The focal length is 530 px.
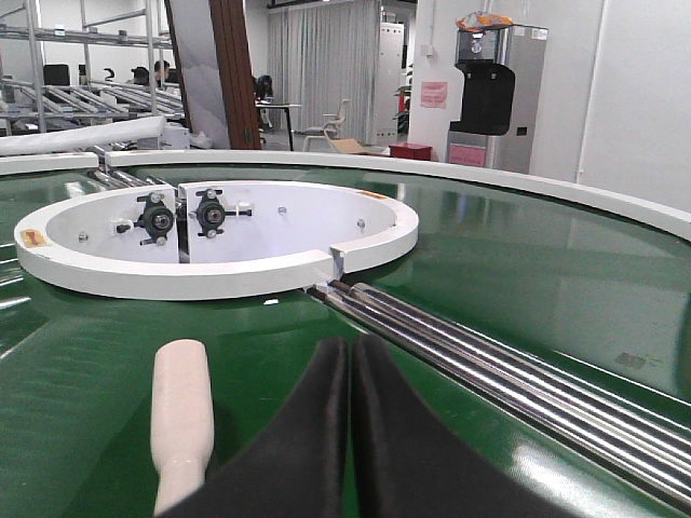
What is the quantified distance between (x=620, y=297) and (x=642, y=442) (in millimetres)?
332

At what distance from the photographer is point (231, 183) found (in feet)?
3.784

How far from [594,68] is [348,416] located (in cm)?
344.1

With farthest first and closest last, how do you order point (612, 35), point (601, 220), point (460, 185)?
point (612, 35), point (460, 185), point (601, 220)

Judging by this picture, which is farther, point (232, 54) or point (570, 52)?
point (570, 52)

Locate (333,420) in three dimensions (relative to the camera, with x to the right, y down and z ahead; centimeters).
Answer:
(-0.2, 2.9, 8.7)

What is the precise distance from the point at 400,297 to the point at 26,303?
0.440 meters

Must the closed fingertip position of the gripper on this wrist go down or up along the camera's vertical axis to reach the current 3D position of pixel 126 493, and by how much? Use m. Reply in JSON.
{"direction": "down", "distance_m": 0.131}

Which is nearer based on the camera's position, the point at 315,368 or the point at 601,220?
the point at 315,368

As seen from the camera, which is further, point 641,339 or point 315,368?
point 641,339

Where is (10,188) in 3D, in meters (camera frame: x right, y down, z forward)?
(-0.748, -0.119, 1.187)

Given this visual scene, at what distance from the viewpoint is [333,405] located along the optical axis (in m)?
0.092

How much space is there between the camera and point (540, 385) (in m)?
0.487

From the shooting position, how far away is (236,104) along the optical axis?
6.635 feet

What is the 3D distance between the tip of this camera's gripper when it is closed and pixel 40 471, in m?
0.339

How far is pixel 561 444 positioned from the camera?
16.14 inches

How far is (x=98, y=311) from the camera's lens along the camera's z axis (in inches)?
23.52

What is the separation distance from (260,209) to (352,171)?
1.770 feet

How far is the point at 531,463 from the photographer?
388 mm

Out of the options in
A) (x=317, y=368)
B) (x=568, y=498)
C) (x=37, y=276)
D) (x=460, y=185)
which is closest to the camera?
(x=317, y=368)

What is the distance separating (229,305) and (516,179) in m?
1.019

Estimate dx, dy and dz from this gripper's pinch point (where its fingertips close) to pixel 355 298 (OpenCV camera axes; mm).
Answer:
(10, 41, 548)

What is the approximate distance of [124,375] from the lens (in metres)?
0.477

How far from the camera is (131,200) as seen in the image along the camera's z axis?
101.4 centimetres

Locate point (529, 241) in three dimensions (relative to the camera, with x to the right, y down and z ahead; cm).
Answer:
(32.1, -0.1, 94.8)

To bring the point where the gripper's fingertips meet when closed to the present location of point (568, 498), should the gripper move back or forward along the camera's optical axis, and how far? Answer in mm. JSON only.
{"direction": "forward", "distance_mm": 237}

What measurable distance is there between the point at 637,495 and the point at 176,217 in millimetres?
926
